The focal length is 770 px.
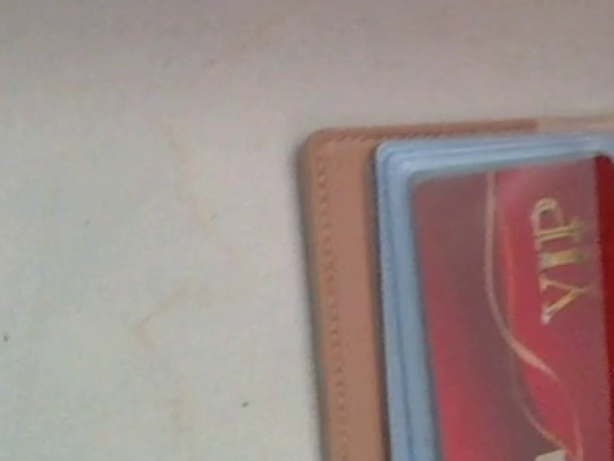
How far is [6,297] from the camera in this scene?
16.1 centimetres

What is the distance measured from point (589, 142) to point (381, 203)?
0.055 m

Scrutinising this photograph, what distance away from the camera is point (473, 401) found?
17.4cm

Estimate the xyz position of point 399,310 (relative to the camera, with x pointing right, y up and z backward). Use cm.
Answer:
(2.1, -1.8, -17.0)

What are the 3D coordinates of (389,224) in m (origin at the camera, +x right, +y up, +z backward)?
(0.018, 0.001, -0.169)

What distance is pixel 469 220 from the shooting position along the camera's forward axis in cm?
17.2

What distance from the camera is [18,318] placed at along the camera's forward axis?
16.2cm

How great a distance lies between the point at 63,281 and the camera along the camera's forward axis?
0.536 feet

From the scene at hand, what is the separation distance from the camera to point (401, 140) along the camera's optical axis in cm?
17.2

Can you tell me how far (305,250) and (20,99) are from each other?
2.58 inches

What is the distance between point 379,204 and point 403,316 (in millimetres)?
25

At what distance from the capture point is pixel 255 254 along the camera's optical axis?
172 millimetres

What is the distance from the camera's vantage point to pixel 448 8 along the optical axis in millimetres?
180

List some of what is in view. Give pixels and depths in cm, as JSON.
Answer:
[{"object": "pale off-white table", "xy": [28, 155], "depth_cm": 16.1}, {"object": "card holder", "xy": [338, 354], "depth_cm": 17.3}]

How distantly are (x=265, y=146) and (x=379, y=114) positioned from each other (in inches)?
1.08
